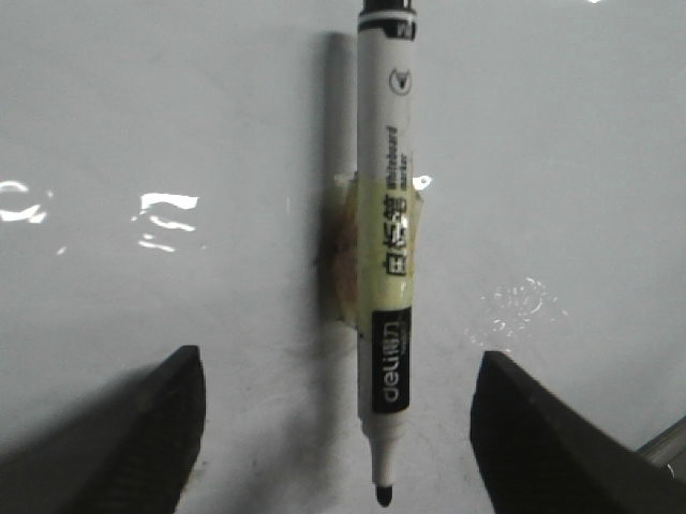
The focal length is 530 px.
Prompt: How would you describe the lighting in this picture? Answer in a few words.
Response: Dim, with bright glare spots

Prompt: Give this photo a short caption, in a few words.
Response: Whiteboard marker between two dark gripper fingers

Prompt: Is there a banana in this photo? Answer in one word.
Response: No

Prompt: Guess how far point 247,118 is from the lens. I need it in inches.
Response: Estimated at 5.3 inches.

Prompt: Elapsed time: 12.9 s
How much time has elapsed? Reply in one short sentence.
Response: The elapsed time is 12.9 s.

